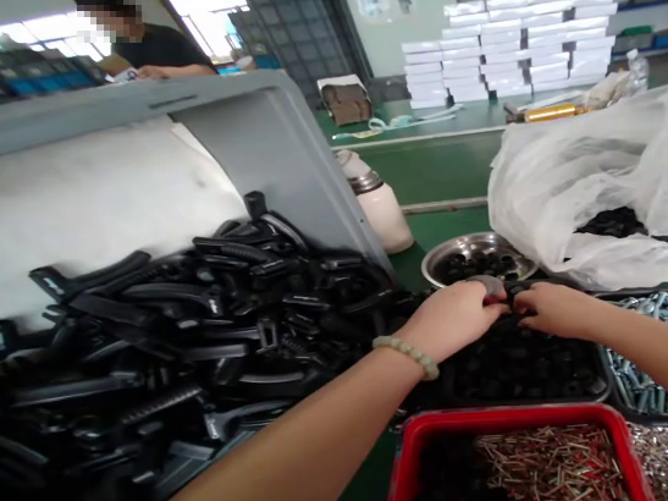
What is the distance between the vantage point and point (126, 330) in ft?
1.588

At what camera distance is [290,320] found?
0.451m

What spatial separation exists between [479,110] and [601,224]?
1670 mm

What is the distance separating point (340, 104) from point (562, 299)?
1881 mm

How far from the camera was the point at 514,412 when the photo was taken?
290 millimetres

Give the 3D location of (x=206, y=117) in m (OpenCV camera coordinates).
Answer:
(-0.132, -0.202, 0.545)

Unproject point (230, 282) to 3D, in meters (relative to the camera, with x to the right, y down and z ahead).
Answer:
(-0.112, 0.052, 0.512)

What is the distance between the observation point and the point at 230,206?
0.634m

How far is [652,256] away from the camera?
336 mm

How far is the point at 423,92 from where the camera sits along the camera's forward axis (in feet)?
6.338

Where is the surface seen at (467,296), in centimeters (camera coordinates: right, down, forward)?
(11.6, 5.4, 32.0)

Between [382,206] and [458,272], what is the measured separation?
201mm

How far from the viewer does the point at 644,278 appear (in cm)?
33.6

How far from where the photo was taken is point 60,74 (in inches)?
319.61

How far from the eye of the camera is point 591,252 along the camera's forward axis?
1.202ft
